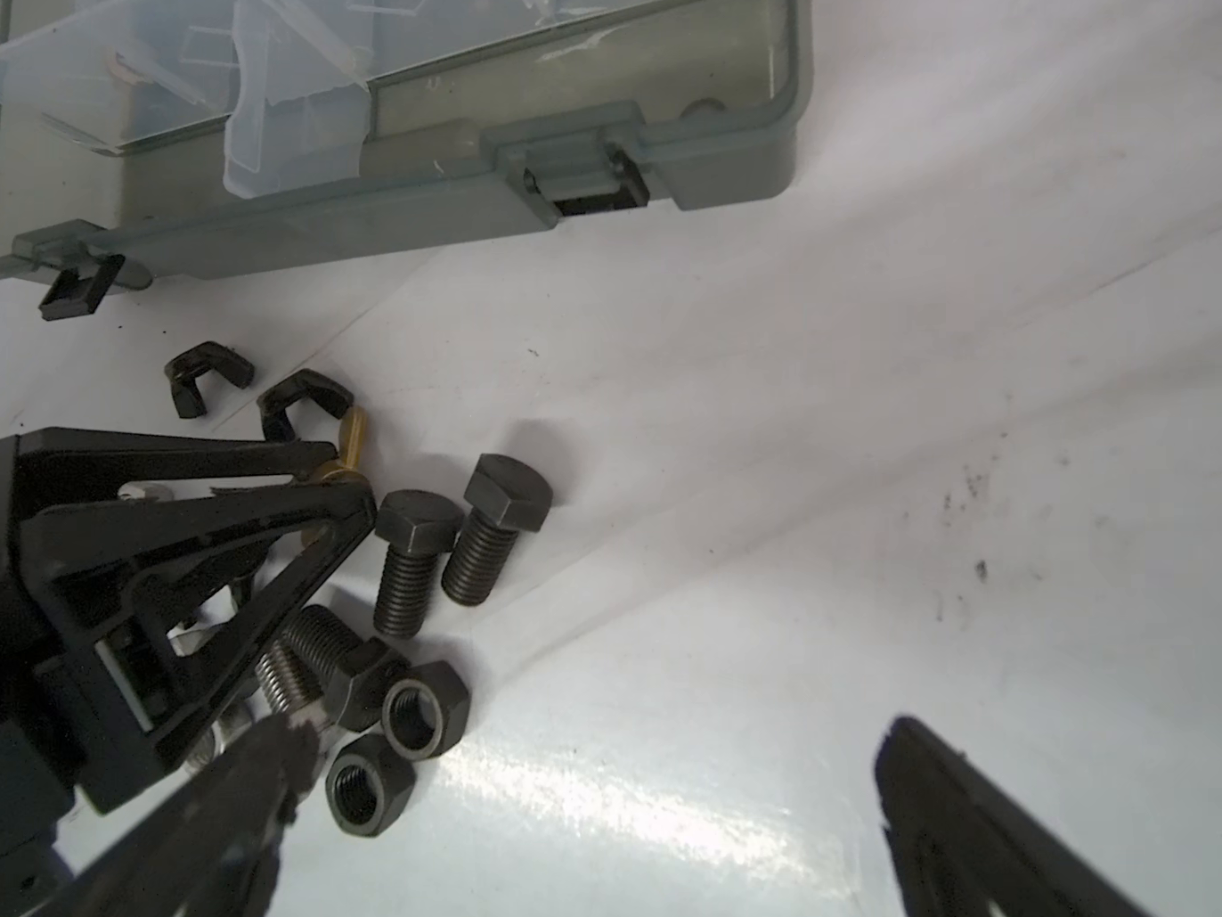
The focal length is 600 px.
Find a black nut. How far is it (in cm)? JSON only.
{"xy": [369, 781], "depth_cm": 19.5}
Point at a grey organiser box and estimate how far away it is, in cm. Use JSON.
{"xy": [631, 69], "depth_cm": 18.3}
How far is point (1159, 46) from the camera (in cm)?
13.7
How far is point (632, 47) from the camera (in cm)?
18.3
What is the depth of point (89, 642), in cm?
12.8
